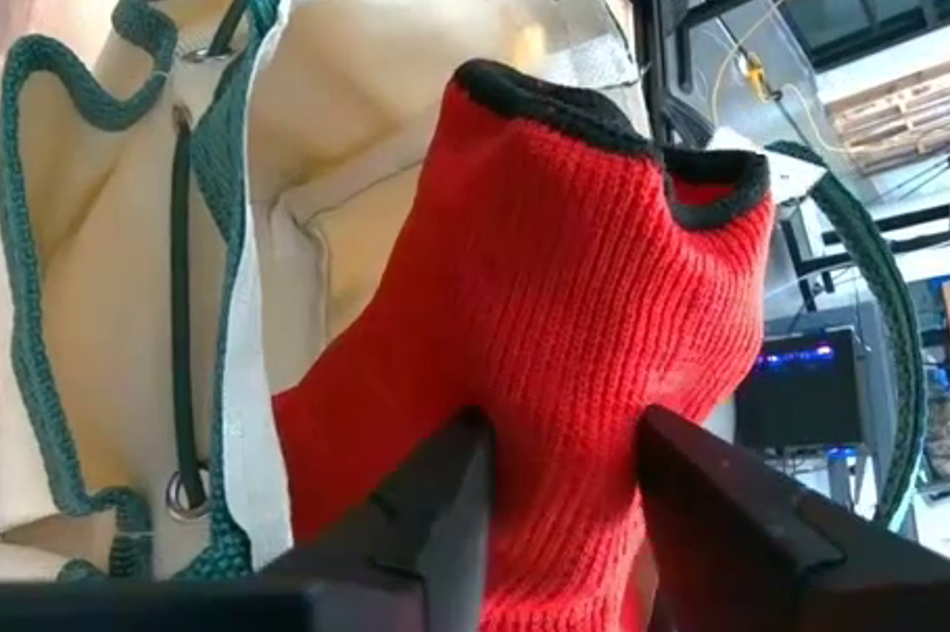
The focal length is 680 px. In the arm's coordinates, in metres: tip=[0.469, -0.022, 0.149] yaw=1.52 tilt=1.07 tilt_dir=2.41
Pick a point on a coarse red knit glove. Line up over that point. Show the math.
Coarse red knit glove: at (560, 357)
Going straight down, the gripper lands at: (575, 425)
Offset right in the picture ~ -0.017 m
Offset up in the picture ~ 0.005 m
Picture right, in the arm's axes = (cos(yaw), sin(yaw)) = (cos(1.52), sin(1.52)) = (0.051, 0.999)
Picture up, in the arm's axes = (-sin(yaw), cos(yaw)) = (-0.999, 0.051)
Move = offset right * picture right + offset up * picture up = -0.017 * (0.051, 0.999) + 0.005 * (-0.999, 0.051) = (-0.006, -0.017) m
Target = tip + move = (0.469, -0.022) + (-0.006, -0.017) = (0.463, -0.039) m
Length of the move = sqrt((-0.006)**2 + (-0.017)**2) = 0.018 m
Lined up already (within 0.02 m)? 0.018 < 0.02, so yes
